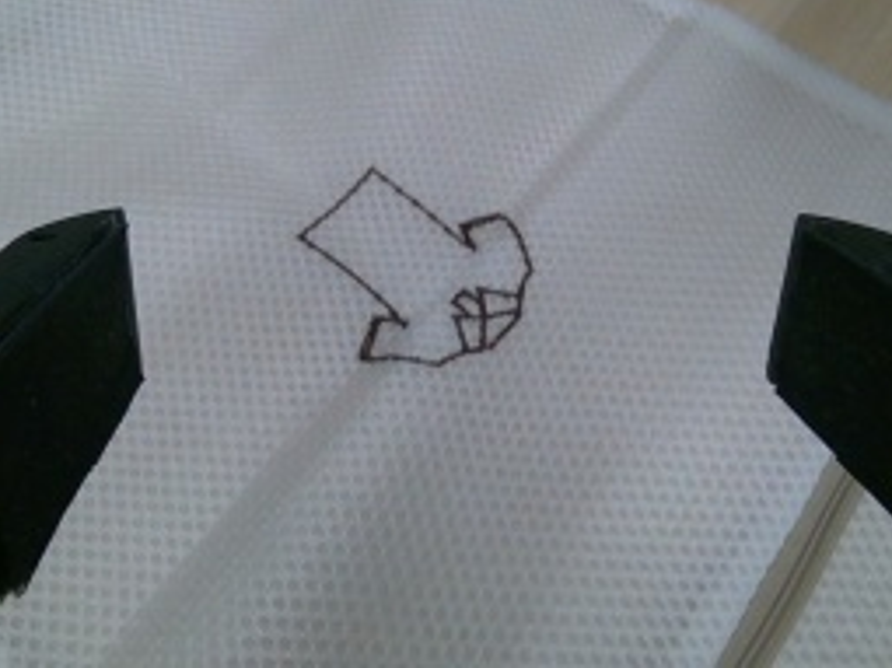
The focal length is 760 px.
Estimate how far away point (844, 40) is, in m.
0.28
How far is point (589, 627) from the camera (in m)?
0.18
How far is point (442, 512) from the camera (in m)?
0.19
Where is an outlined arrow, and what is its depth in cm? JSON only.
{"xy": [414, 288], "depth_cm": 22.2}
